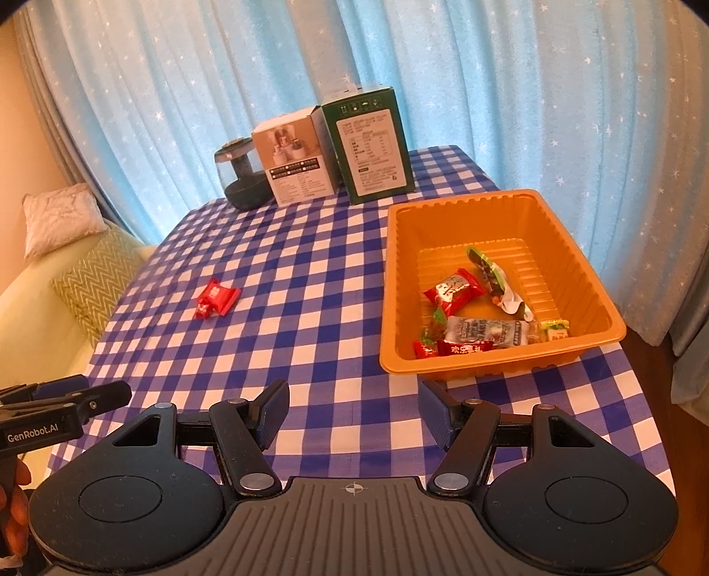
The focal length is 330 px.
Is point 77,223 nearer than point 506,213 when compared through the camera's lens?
No

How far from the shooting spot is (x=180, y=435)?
0.077 metres

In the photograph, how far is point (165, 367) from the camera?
42.2 cm

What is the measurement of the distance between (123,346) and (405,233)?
513 millimetres

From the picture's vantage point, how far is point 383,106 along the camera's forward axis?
0.485 m

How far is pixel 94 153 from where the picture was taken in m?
1.054

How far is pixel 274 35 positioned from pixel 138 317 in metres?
0.832

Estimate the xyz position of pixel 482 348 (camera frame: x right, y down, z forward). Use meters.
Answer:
(0.118, 0.038, 0.286)

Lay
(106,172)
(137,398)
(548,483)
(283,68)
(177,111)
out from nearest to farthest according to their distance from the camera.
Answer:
(548,483), (137,398), (283,68), (177,111), (106,172)

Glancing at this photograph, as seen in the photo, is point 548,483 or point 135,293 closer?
point 548,483

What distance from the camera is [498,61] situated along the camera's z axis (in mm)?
592

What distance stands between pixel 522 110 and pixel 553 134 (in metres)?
0.105

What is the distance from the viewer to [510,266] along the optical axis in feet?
1.283

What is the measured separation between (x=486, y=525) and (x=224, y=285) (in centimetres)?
55.0

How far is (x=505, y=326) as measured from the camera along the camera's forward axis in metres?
0.304

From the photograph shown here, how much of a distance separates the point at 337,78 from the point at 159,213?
1.051 meters

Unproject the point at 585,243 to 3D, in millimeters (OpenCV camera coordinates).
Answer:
(705, -194, 817)

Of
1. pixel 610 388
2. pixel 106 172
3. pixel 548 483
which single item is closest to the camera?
pixel 548 483

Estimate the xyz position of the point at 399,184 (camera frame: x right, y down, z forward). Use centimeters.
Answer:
(8.6, -22.6, 58.5)

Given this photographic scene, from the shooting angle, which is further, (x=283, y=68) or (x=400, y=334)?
(x=283, y=68)

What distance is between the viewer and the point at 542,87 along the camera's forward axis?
1.922ft

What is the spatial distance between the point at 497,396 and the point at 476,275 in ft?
0.565

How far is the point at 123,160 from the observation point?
1081 mm
